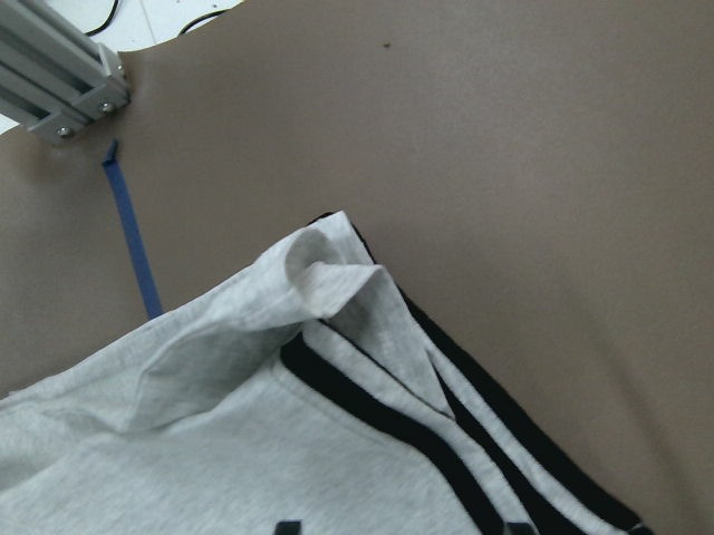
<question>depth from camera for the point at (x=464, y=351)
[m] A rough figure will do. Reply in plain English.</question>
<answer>The distance between the lens and the point at (x=464, y=351) is 0.25 m.</answer>
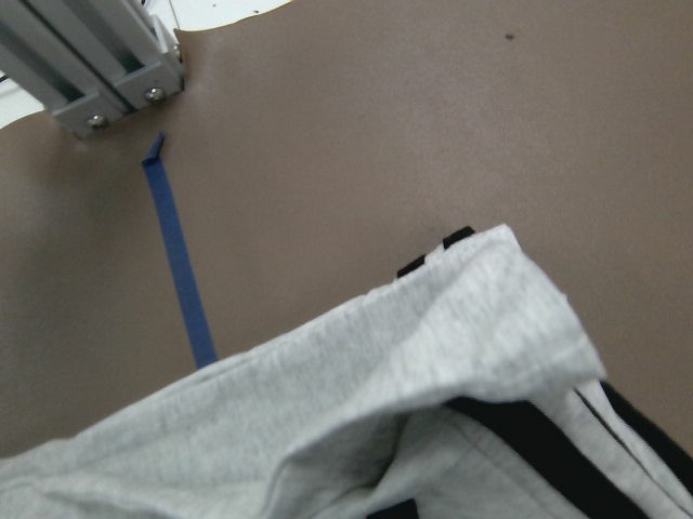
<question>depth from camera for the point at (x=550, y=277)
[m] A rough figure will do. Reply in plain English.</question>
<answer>The distance between the lens and the point at (x=550, y=277) is 0.20 m.</answer>
